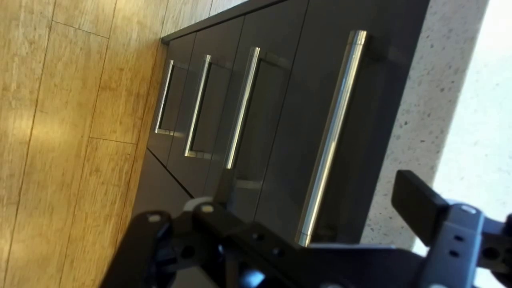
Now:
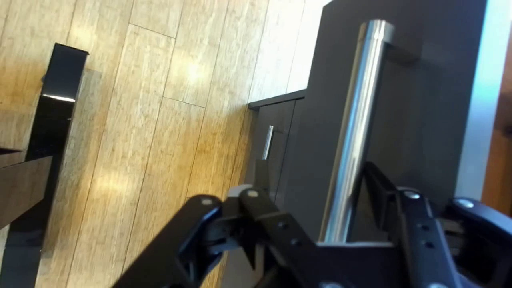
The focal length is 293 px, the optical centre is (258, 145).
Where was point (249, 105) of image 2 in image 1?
[162, 40]
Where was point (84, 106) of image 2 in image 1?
out of view
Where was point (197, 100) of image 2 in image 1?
[97, 28]
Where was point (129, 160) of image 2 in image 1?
[12, 93]
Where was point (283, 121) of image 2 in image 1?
[184, 56]
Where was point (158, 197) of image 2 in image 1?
[54, 136]
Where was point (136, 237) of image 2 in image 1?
[31, 179]
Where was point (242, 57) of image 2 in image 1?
out of view
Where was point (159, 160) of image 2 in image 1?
[53, 95]
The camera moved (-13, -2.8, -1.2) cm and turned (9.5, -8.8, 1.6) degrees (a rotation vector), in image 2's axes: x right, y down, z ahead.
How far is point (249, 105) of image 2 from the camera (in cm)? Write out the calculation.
Match in image 1: (162, 40)
Lens distortion: small
With the camera's turn undone = (162, 40) rotated by (-9.5, 8.8, -1.6) degrees = (211, 97)
Parallax in x = 211 - 249 = -38 px
Pixels from centre = 211 - 258 = -47 px
Depth = (focal length * move right - pixels from centre * move ahead) / parallax = (293 * (-13) - (-47) * (-1.2)) / (-38) = (-3809 - 56.4) / (-38) = -3865.4 / (-38) = 101.7 cm
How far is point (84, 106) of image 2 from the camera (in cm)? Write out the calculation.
Match in image 1: out of view, so can't triangulate
Estimated depth ≈ 82.7 cm
